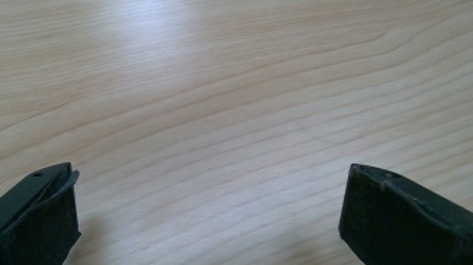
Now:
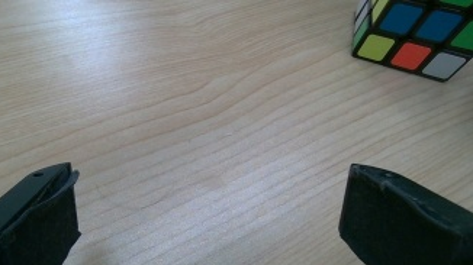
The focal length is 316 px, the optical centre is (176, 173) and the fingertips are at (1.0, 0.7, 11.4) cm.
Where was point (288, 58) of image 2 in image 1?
[469, 14]
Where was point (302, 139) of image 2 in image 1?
out of view
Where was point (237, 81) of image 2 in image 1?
[417, 33]
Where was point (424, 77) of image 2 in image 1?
out of view
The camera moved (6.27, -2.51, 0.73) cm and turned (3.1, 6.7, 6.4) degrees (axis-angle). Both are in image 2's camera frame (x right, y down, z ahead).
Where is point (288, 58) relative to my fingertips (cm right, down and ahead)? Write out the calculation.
Match in image 1: (469, 14)
Lens distortion: small
Corrected for the turn = (469, 14) rotated by (-3.1, -6.7, -6.4) degrees = (385, 22)
Parallax in x = 385 - 288 = 97 px
Pixels from centre = 385 - 176 = 209 px
Depth = (focal length * move right - pixels from centre * move ahead) / parallax = (316 * 6.27 - 209 * 0.73) / 97 = (1981.32 - 152.57) / 97 = 1828.75 / 97 = 18.9 cm
Right of the camera = (x - centre x) * depth / focal length = (288 - 176) * 18.9 / 316 = 6.7 cm
Down from the camera = (y - centre y) * depth / focal length = (58 - 173) * 18.9 / 316 = -6.9 cm
Offset = (right, down, depth) - fingertips = (6.7, -6.9, 18.9) - (1.0, 0.7, 11.4) = (5.7, -7.6, 7.5) cm
Between the fingers? no
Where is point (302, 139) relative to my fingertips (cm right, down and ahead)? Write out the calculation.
Match in image 1: out of view, so can't triangulate
Depth by eye ~ 15.3 cm
Right of the camera = (x - centre x) * depth / focal length = (302 - 176) * 15.3 / 316 = 6.1 cm
Down from the camera = (y - centre y) * depth / focal length = (139 - 173) * 15.3 / 316 = -1.6 cm
Offset = (right, down, depth) - fingertips = (6.1, -1.6, 15.3) - (1.0, 0.7, 11.4) = (5.1, -2.3, 3.9) cm
Between the fingers? no
